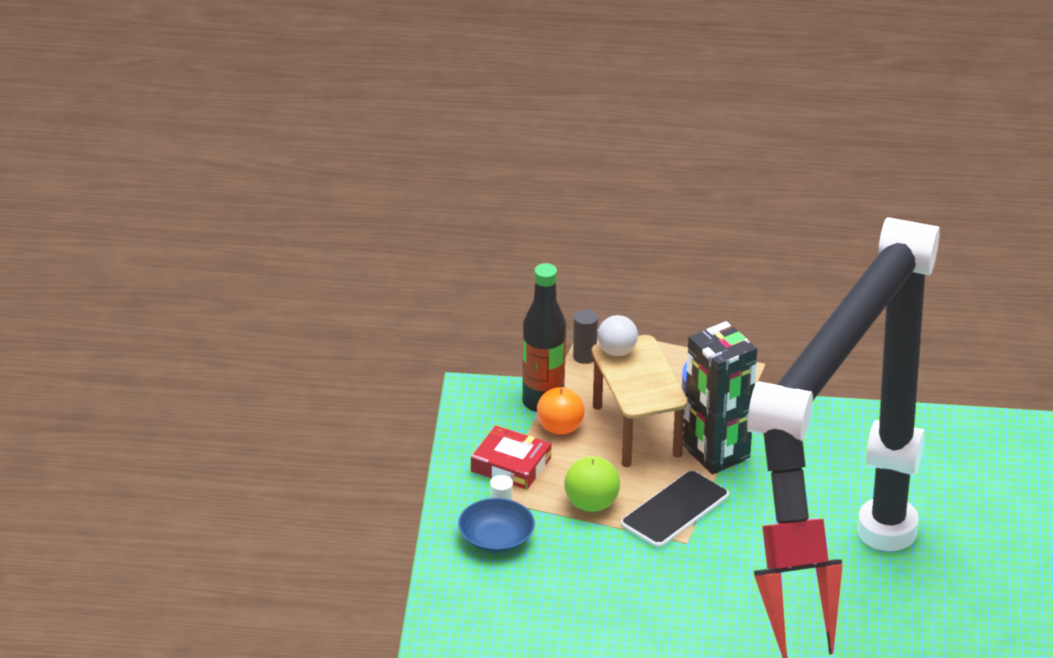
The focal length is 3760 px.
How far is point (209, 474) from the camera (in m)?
6.62
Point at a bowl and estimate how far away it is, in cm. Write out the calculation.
Pixel: (496, 524)
Endpoints: (458, 524), (534, 524)
Size in pixels = 534 − 458 = 76 px
Real size ≈ 10.3 cm
Distance = focal length × real size ÷ size in pixels = 3760 × 10.3 ÷ 76 = 509.6 cm
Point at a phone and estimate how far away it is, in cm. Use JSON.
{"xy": [674, 508], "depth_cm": 513.1}
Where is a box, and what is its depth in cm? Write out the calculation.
Pixel: (511, 456)
Endpoints: (478, 446), (543, 467)
Size in pixels = √((543 − 478)² + (467 − 446)²) = 68 px
Real size ≈ 9.5 cm
Distance = focal length × real size ÷ size in pixels = 3760 × 9.5 ÷ 68 = 525.3 cm
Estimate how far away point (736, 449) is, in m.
5.20
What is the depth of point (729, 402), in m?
5.13
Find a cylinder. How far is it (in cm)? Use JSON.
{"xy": [501, 487], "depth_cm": 513.0}
